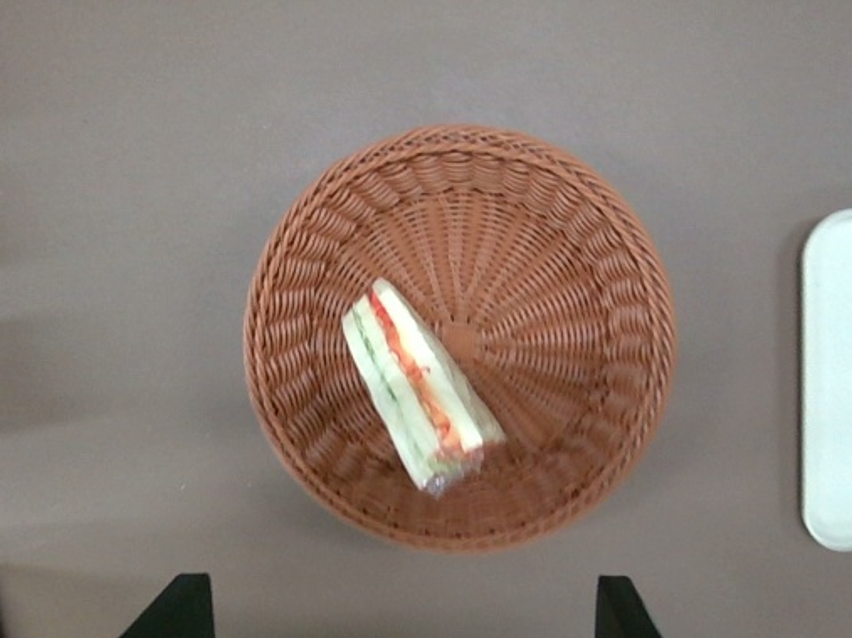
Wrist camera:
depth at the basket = 46.5 centimetres
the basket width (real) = 29.1 centimetres
